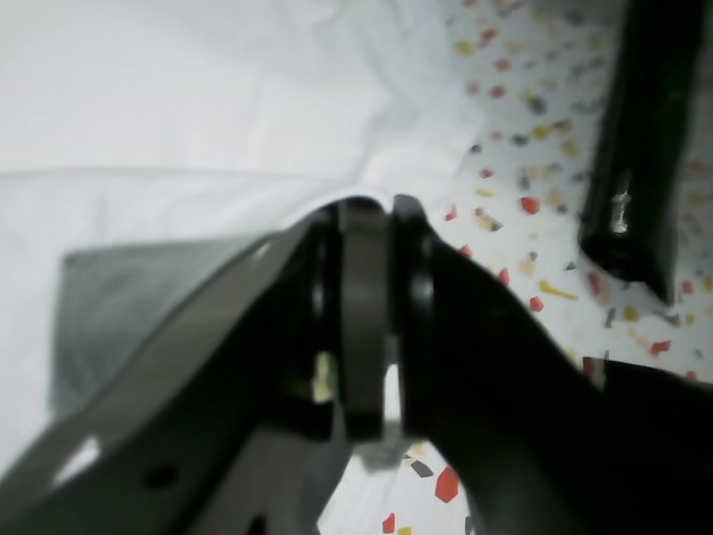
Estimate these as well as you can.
Which is the closer of the two, the surface at (541, 181) or the surface at (22, 233)?
Answer:
the surface at (22, 233)
Tell me the distance between the camera and the surface at (473, 75). Give it in centimeters. Round it.
Answer:
around 36 cm
Depth reading at the surface at (351, 531) (centimeters)? Round it.
Answer:
around 23 cm
depth of the surface at (108, 316)
Give it in centimeters. Round it.
Answer:
around 23 cm
Estimate the camera's range to the surface at (586, 240). Give it in centimeters. Round it.
Answer:
around 35 cm
How far into the scene is the surface at (11, 33), counting from the camera (centimeters)? Round it.
Answer:
around 25 cm
